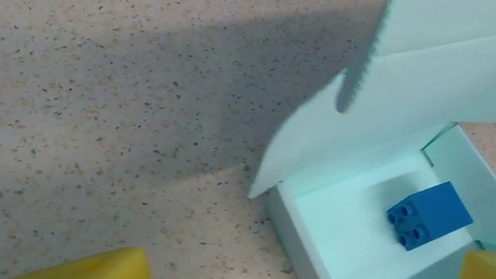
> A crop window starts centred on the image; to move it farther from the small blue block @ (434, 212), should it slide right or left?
Left.
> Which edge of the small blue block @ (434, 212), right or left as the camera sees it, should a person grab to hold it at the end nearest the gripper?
Left.
